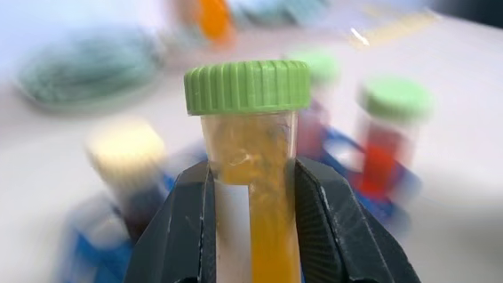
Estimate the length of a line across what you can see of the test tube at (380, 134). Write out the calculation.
Physical span ≈ 8.1 cm
Opposite edges: (358, 190), (404, 78)
Apparent span = √((404 − 358)² + (190 − 78)²) = 121 px
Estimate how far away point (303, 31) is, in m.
0.629
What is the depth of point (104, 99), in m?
0.443
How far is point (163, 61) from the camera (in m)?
0.561
